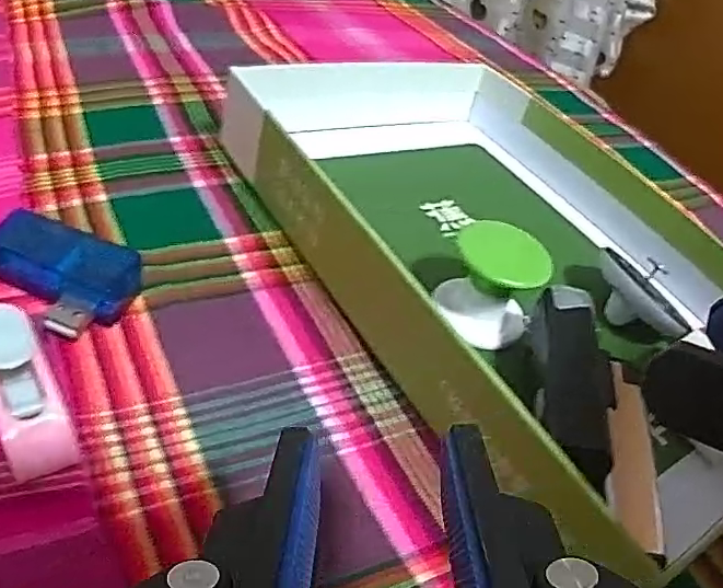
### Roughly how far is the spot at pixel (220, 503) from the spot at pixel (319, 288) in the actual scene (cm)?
9.1 centimetres

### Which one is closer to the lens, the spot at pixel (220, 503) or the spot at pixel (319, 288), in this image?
the spot at pixel (220, 503)

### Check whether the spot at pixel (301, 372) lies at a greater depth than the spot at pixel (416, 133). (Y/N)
N

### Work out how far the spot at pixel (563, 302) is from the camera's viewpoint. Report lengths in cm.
20.7 centimetres

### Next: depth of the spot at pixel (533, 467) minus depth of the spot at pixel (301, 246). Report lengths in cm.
-8.0 centimetres

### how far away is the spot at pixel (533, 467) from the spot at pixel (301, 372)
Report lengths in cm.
7.7 centimetres

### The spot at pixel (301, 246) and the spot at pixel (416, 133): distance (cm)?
12.2 centimetres

